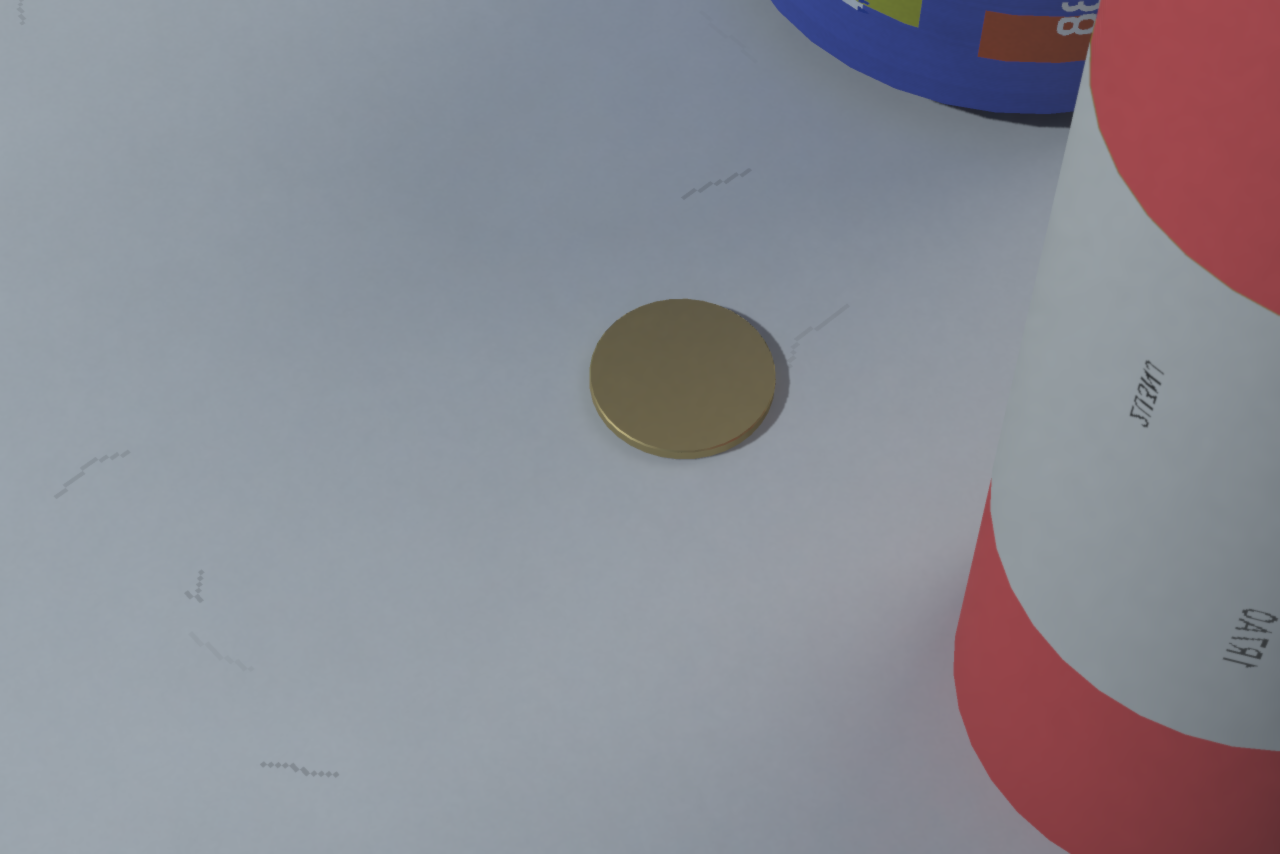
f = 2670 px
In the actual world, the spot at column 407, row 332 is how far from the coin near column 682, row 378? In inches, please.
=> 1.5 inches.
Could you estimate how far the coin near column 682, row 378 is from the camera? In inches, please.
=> 14.3 inches.
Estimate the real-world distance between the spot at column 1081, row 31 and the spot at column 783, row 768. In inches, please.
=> 4.4 inches.
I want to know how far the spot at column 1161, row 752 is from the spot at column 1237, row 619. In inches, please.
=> 1.3 inches.
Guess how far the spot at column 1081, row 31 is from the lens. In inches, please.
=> 14.6 inches.
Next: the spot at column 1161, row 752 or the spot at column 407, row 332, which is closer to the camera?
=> The spot at column 1161, row 752.
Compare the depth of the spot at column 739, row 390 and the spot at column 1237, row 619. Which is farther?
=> The spot at column 739, row 390.
